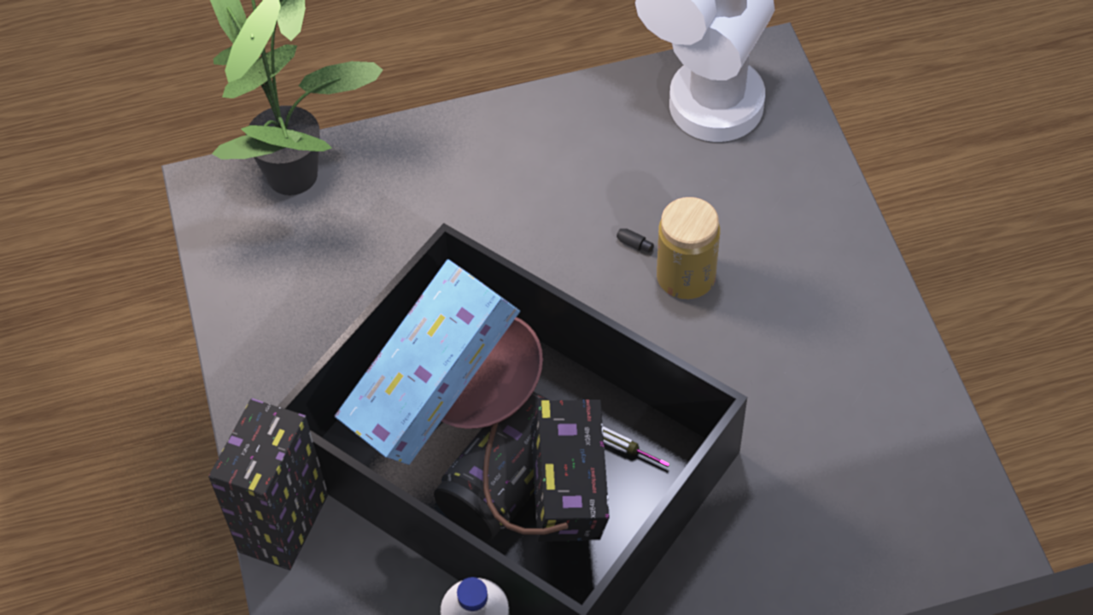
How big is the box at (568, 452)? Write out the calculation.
True size ≈ 14.2 cm
Opposite edges: (566, 401), (574, 540)
Size in the image = sqrt((574 - 566)^2 + (540 - 401)^2) = 139 px
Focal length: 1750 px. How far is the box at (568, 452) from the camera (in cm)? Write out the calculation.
Distance = focal length * true size / size in the image = 1750 * 14.2 / 139 = 178.8 cm
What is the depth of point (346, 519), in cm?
189.6
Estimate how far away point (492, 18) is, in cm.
314.7
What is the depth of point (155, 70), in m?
3.099
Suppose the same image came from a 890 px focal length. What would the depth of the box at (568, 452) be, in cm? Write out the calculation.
Distance = focal length * true size / size in the image = 890 * 14.2 / 139 = 90.9 cm
